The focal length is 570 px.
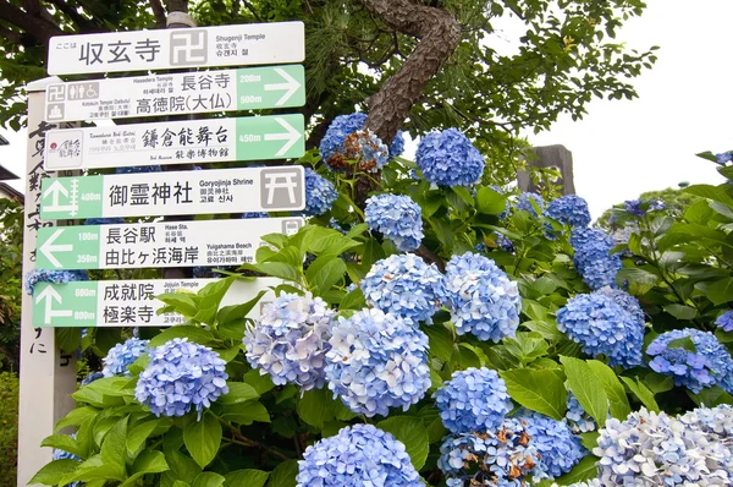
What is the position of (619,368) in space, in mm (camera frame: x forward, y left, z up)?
(1420, -635, -314)

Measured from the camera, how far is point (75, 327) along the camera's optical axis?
2.00 metres

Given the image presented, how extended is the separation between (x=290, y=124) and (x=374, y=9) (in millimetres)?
727

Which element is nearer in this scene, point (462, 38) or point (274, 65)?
point (274, 65)

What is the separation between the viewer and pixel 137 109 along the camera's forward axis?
200cm

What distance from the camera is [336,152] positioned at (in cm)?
205

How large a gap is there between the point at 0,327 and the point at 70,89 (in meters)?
3.13

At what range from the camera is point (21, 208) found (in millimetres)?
3295

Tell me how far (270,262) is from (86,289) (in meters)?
1.02

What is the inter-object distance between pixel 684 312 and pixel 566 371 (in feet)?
2.61

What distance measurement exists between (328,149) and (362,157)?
0.23 metres

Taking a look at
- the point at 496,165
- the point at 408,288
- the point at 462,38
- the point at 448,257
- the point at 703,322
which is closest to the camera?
the point at 408,288

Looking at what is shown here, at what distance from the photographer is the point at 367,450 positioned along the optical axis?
0.83 meters

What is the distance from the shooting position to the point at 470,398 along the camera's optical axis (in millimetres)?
957

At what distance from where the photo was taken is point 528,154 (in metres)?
3.62

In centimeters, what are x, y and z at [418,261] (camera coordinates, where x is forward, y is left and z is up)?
(112, -10, -3)

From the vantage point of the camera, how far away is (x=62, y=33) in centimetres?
319

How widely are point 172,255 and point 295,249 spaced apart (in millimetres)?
808

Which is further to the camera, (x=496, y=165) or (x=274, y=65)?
(x=496, y=165)

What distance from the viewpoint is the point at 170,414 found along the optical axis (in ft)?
3.34

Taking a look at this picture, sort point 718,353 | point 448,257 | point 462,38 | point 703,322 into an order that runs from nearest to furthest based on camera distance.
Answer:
point 718,353, point 703,322, point 448,257, point 462,38

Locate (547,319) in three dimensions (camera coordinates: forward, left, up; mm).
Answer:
(1514, -485, -204)

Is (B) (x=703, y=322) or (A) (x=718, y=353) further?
(B) (x=703, y=322)
